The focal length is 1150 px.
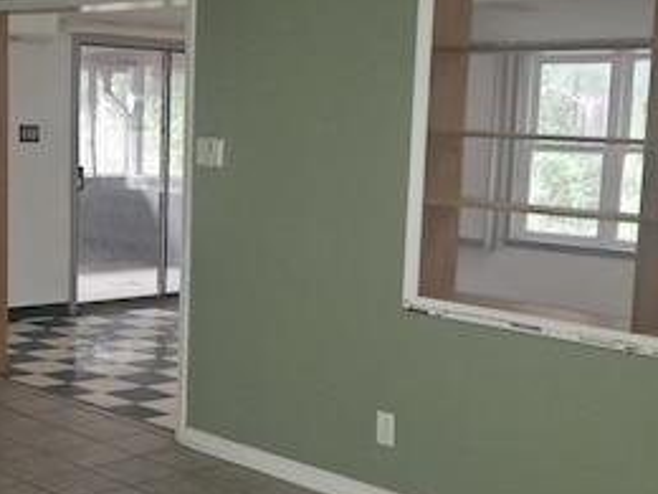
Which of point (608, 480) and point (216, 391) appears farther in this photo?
point (216, 391)

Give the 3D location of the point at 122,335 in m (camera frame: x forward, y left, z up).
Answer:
(7.10, 1.29, -0.55)

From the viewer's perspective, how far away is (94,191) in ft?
25.9

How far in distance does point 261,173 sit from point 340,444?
1071mm

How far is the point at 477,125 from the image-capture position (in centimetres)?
731

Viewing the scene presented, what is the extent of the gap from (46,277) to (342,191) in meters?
3.92

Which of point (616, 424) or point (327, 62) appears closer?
point (616, 424)

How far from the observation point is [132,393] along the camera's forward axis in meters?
5.68

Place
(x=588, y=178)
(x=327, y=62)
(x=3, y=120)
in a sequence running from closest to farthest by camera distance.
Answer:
(x=327, y=62) < (x=3, y=120) < (x=588, y=178)

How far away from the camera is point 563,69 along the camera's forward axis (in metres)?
7.20

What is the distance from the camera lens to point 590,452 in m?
3.62

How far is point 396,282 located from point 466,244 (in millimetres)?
3512

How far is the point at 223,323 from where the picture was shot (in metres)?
4.64

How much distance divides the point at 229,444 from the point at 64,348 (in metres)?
2.32

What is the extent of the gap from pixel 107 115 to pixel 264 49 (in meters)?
3.66

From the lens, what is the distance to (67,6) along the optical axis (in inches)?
206

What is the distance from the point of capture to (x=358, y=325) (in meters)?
4.18

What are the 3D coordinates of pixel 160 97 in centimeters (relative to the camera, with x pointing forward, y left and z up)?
(796, 118, 104)

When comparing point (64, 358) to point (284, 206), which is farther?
point (64, 358)

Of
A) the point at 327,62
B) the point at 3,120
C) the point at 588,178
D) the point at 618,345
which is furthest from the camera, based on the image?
the point at 588,178

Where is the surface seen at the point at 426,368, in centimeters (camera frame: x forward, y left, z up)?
(401, -33, -42)

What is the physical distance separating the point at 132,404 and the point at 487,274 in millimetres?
2813

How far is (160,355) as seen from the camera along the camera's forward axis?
6.57 m
